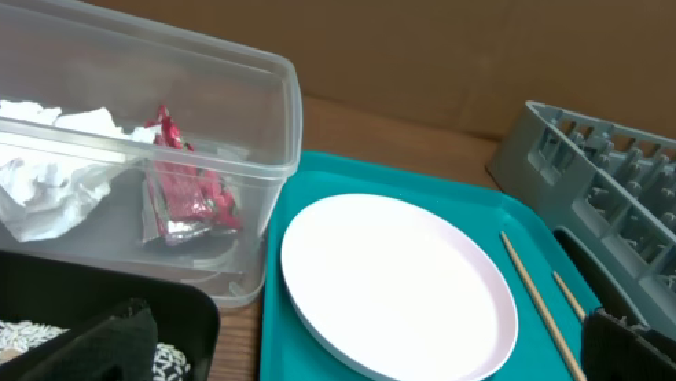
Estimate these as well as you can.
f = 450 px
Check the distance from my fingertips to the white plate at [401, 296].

25.7 cm

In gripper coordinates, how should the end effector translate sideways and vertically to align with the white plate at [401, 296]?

2.3 cm to the right, 16.8 cm down

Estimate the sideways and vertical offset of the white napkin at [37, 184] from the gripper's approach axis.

18.4 cm to the left, 4.5 cm down

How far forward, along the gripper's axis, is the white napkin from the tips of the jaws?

14.4 cm

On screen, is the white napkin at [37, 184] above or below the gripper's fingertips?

above

